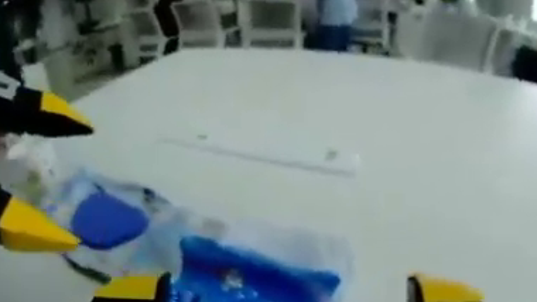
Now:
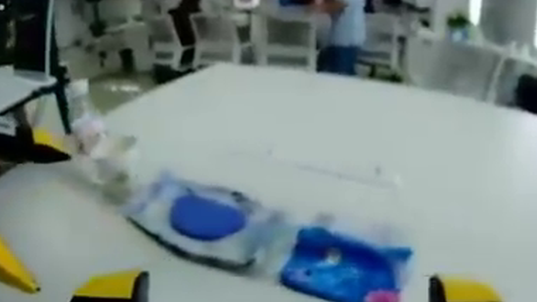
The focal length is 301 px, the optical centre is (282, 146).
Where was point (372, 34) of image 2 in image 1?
[363, 12]
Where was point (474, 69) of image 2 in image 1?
[467, 42]
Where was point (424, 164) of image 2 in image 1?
[396, 145]
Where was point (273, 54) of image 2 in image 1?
[258, 38]
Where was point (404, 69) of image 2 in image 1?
[396, 46]
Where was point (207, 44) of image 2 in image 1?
[190, 33]
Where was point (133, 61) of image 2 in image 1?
[123, 56]
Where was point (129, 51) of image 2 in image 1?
[119, 47]
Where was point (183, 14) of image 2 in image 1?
[164, 5]
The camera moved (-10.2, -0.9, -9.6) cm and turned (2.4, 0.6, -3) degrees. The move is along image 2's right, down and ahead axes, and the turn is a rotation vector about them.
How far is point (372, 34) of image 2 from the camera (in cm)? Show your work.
Match in image 1: (363, 12)
Lens distortion: too large to triangulate
Depth ≈ 278.8 cm
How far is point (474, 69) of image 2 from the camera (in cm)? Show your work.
Match in image 1: (467, 42)
Lens distortion: too large to triangulate
Depth ≈ 146.4 cm
